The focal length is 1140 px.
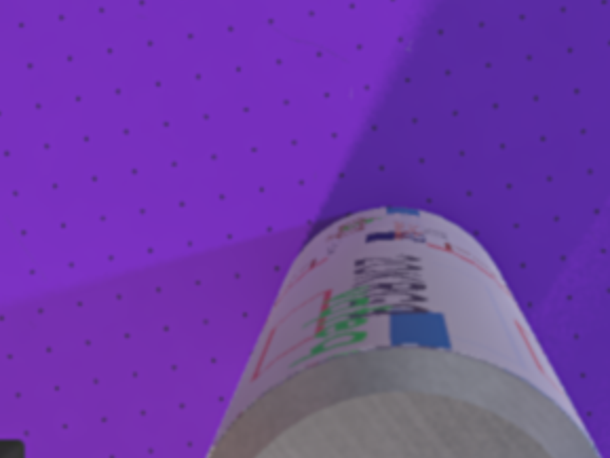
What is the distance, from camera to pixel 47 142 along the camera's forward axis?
264 mm

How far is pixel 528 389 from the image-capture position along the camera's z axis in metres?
0.132

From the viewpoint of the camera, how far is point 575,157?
25.6 cm

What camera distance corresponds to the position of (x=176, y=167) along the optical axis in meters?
0.263

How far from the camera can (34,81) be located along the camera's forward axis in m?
0.262

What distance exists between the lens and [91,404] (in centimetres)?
27.3

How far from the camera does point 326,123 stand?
25.9 cm
